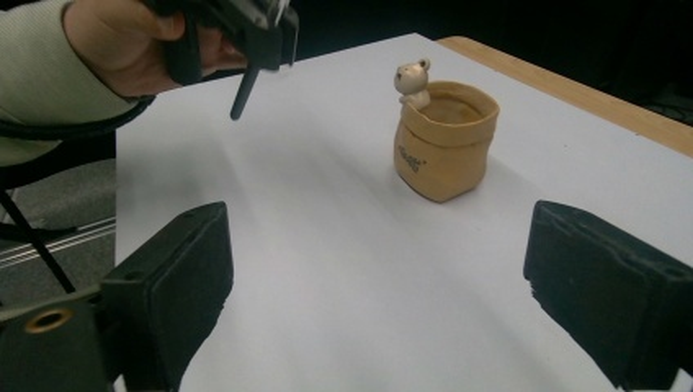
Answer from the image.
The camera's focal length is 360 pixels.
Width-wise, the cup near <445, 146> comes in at 8 cm.
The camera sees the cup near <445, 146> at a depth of 27 cm.
